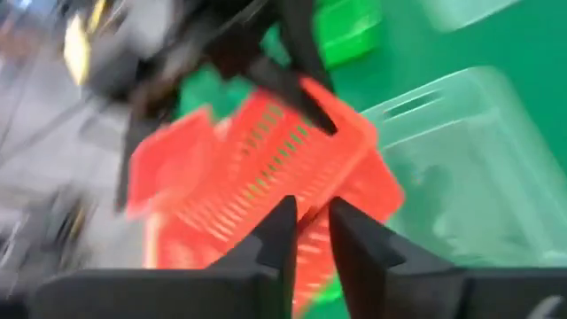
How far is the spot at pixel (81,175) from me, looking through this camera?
2600 mm.
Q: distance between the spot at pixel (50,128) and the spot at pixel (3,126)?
719 mm.
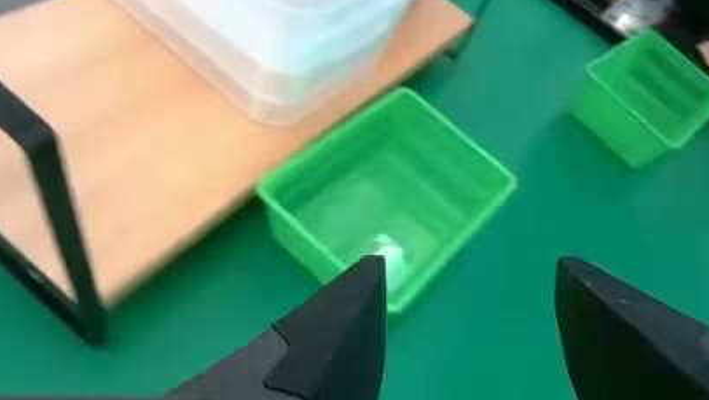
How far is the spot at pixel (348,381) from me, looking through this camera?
76 mm.
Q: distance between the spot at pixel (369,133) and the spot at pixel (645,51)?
371 mm.
